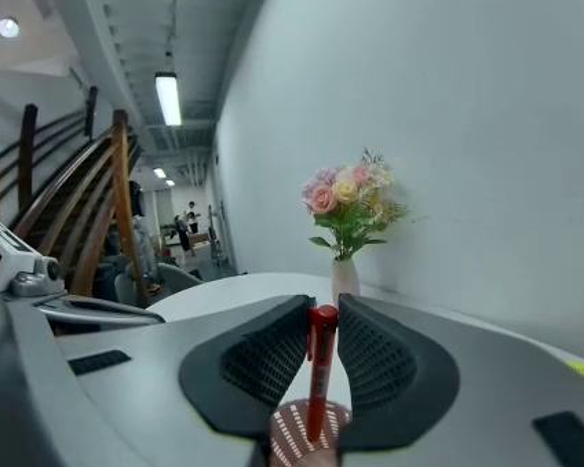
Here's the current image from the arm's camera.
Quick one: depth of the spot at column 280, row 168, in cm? Around 92.5 centimetres.
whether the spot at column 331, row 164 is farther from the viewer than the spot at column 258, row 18 Nope.
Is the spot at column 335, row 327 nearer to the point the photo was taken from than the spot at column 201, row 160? Yep.
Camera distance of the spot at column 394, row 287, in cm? Around 45.9 centimetres.
